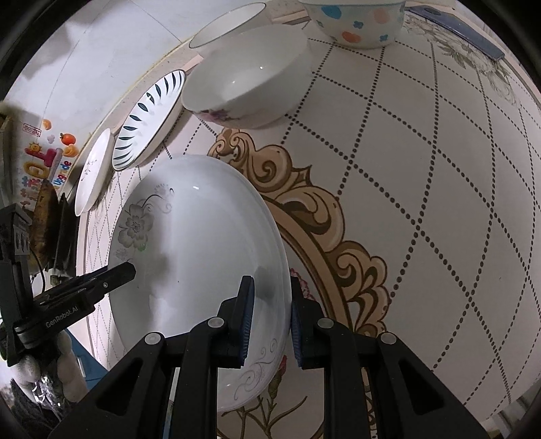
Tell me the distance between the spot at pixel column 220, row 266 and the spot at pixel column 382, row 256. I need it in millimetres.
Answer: 112 mm
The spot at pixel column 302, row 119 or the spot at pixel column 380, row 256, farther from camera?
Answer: The spot at pixel column 302, row 119
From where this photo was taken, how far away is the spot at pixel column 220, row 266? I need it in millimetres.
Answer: 152 mm
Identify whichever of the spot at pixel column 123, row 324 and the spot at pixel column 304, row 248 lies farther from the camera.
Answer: The spot at pixel column 123, row 324
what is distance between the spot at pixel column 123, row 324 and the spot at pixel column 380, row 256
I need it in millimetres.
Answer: 237 mm
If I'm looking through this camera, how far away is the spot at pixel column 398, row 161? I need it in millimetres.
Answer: 114 mm
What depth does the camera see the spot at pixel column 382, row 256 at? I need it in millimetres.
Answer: 110 mm
